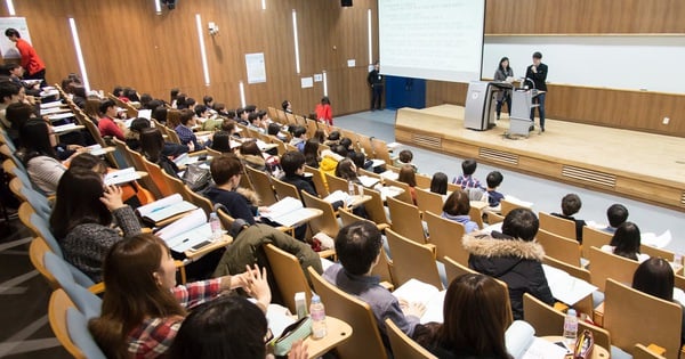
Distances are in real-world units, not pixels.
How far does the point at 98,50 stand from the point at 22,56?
1.57 metres

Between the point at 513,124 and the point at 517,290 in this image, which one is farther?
the point at 513,124

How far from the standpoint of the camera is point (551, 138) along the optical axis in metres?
8.53

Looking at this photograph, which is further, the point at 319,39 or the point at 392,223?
the point at 319,39

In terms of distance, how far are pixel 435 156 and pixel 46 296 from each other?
7347 mm

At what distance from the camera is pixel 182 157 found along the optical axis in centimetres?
544

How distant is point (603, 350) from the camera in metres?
2.16

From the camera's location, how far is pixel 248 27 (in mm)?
11656

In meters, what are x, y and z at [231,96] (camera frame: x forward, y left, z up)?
(11.80, 3.00, 2.24)

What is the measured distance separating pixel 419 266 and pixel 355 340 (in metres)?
1.10

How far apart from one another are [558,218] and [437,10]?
269 inches

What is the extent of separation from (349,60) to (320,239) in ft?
35.7

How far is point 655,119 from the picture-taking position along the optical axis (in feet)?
28.5

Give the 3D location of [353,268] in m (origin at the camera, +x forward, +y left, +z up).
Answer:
(2.27, -0.06, -0.46)

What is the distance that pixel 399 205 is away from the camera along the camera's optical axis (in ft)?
13.7

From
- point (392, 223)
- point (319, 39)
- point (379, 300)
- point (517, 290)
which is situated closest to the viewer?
point (379, 300)

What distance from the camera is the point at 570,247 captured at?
3.71 metres

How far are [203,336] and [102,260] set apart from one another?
1.67m

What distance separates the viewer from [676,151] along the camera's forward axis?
7406 mm

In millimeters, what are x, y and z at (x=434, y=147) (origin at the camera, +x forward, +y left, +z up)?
(9562, -2004, 697)

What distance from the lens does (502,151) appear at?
8.12 meters

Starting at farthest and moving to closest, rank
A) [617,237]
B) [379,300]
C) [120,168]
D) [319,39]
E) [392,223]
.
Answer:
[319,39]
[120,168]
[392,223]
[617,237]
[379,300]

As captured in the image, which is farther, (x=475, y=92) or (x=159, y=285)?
(x=475, y=92)
